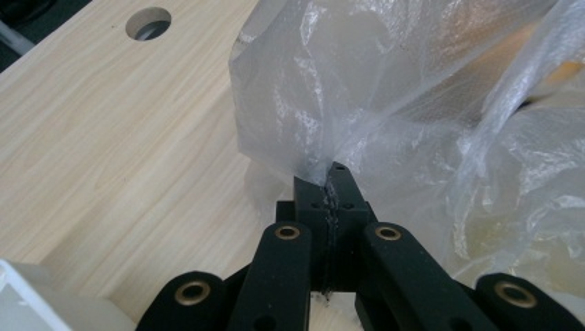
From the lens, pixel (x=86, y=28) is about 0.32 m away.
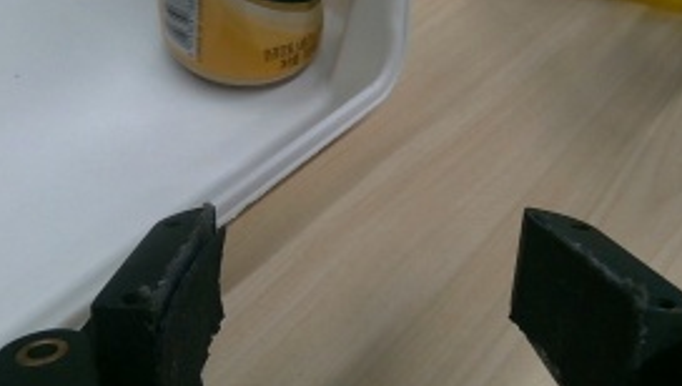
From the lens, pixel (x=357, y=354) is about 0.16 m away.
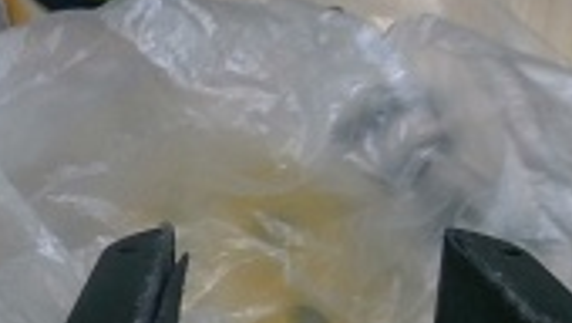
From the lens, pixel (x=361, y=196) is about 0.17 m away.
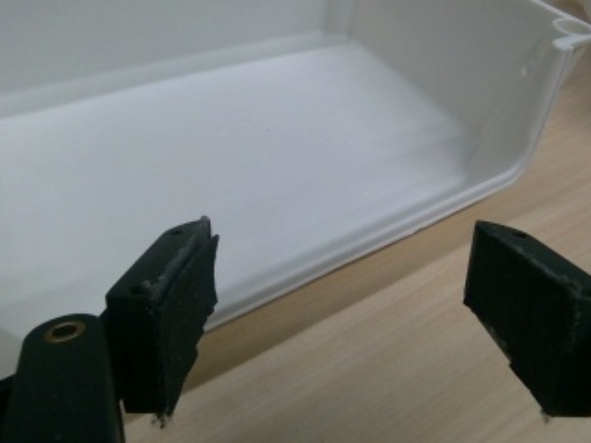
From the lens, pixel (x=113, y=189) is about 0.21 m away.
